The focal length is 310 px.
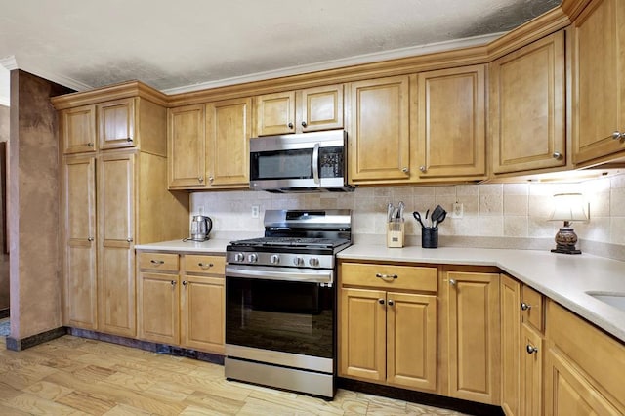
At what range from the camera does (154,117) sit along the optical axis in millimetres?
2760

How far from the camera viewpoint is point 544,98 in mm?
1709

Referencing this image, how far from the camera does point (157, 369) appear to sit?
2.36 metres

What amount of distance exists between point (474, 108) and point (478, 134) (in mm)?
168

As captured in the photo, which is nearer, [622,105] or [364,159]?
[622,105]

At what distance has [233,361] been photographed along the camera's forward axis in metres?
2.22

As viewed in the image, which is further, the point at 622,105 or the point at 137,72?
the point at 137,72

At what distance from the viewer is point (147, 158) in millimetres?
2699

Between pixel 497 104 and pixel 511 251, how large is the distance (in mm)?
983

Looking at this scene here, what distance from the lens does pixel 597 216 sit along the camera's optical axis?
189 centimetres

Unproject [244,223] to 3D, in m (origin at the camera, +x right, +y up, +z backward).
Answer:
(-0.65, -0.14, -2.99)

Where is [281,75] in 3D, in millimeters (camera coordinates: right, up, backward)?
(-273, 1172, -2783)

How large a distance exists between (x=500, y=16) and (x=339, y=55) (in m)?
1.10

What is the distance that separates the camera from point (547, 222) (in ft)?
7.23

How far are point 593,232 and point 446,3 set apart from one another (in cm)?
165

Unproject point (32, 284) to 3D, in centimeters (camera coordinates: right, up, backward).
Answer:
(-245, -67, -275)

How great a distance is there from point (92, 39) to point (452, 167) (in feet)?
8.92

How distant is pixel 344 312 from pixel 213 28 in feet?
6.90

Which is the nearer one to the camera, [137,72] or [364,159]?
[364,159]

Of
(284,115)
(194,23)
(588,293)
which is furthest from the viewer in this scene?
(284,115)

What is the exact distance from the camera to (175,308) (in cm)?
248

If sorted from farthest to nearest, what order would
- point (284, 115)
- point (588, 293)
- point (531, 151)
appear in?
point (284, 115), point (531, 151), point (588, 293)

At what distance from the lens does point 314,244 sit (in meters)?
2.15
